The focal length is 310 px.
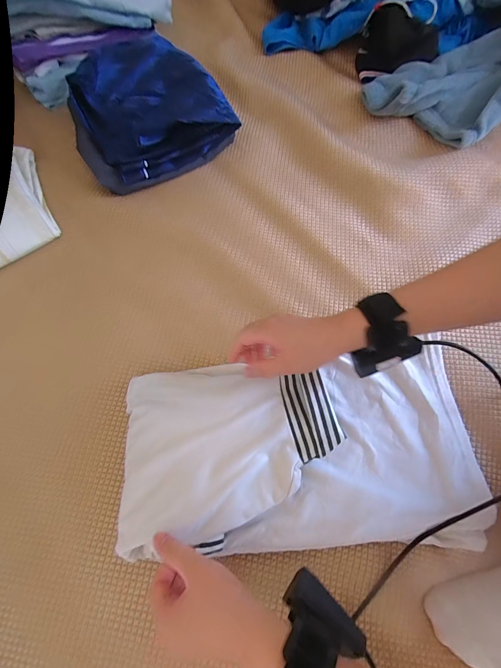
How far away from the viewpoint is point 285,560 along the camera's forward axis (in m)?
0.347

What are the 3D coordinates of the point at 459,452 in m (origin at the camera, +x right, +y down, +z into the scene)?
(0.251, 0.142, 0.373)

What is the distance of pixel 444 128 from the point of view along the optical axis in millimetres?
539

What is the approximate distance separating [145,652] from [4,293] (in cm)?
48.3

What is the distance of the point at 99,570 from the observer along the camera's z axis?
13.59 inches

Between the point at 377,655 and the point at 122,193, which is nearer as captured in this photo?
the point at 377,655

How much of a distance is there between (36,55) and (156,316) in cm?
54.5

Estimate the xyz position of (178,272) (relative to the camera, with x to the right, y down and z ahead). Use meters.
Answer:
(-0.111, -0.095, 0.477)

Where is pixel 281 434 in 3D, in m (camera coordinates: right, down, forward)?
(0.036, 0.114, 0.353)

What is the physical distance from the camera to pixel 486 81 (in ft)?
1.740

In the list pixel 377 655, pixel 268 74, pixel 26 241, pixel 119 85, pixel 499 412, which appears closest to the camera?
pixel 377 655

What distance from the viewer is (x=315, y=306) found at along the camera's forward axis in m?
0.451

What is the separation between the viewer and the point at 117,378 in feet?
1.391

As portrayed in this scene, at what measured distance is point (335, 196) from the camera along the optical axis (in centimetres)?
51.0

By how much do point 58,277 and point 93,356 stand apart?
142mm

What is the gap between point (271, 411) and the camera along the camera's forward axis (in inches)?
14.30

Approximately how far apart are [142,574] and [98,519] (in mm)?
79

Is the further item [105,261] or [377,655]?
[105,261]

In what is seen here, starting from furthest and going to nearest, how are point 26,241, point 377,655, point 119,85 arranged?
point 119,85
point 26,241
point 377,655

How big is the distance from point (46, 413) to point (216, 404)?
23.7 cm

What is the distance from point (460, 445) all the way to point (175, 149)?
0.595 meters

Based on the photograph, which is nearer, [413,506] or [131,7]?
[413,506]

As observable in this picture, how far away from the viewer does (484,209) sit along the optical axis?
49.4 cm
